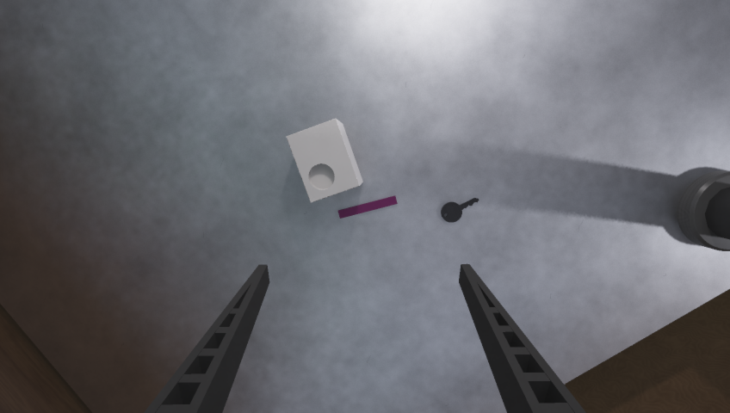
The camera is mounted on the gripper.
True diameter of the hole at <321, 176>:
1.1 in
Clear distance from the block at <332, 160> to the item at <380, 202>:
0.9 in
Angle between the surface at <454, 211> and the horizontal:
0 degrees
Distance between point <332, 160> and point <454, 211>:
6.3 in
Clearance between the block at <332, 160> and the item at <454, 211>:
3.9 in
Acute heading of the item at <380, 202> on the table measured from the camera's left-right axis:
15 degrees
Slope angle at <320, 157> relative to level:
0 degrees
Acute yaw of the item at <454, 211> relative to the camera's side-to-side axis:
45 degrees
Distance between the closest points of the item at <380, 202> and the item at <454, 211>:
2.1 in
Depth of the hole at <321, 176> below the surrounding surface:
0.4 in
